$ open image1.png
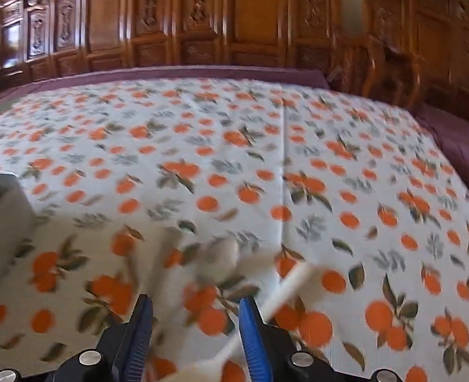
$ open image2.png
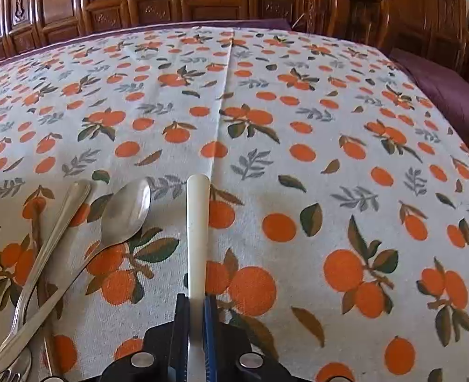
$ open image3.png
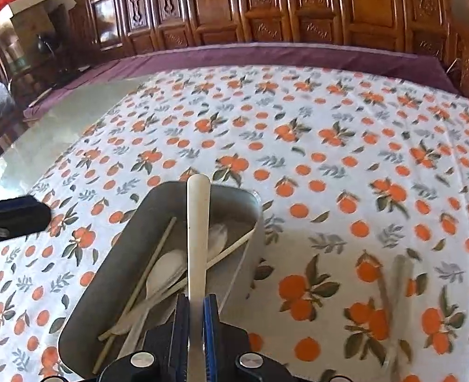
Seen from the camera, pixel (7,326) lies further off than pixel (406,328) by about 5.0 centimeters.
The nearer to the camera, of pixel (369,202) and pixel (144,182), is pixel (369,202).
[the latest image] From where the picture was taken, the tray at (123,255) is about 25.4 centimeters away.
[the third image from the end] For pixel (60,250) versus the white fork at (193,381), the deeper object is pixel (60,250).
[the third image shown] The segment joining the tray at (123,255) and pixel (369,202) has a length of 26.7 centimeters.
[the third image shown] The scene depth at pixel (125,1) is 128.3 centimeters.
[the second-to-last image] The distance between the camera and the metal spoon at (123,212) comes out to 16.9 centimeters.
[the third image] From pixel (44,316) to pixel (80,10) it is 192.6 centimeters.
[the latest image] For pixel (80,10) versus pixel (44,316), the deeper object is pixel (80,10).
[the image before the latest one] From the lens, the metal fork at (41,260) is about 14.1 centimeters away.
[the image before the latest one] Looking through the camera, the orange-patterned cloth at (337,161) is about 21.4 centimeters away.
